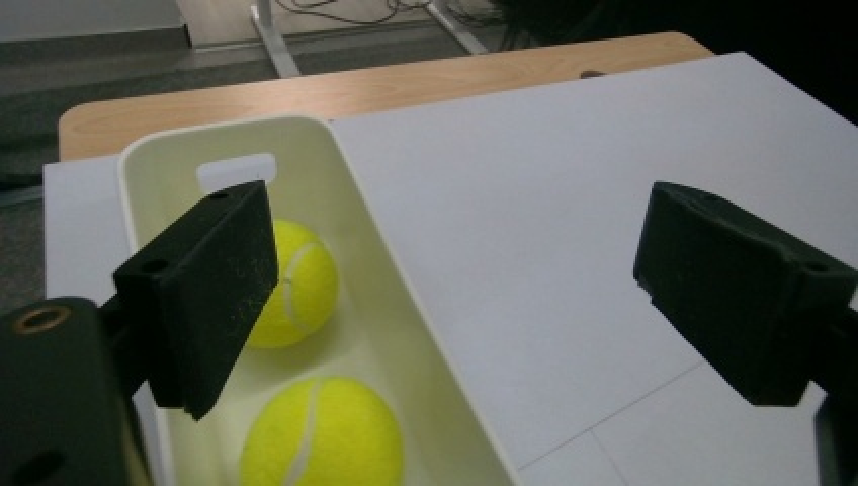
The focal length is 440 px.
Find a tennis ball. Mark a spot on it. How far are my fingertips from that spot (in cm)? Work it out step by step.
Where the fingertips would meet: pixel (448, 224), depth ≈ 10.8 cm
Tennis ball: pixel (322, 440), depth ≈ 17.2 cm
Ahead = object depth − fingertip depth = 17.2 − 10.8 = 6.4 cm
Right of the fingertips ≈ -4.6 cm
Down from the fingertips ≈ 8.2 cm
Distance = √(ahead² + right² + down²) = √(6.4² + (-4.6)² + 8.2²) = 11.4 cm
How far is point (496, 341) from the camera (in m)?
0.27
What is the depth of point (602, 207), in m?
0.36
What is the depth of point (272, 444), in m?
0.17
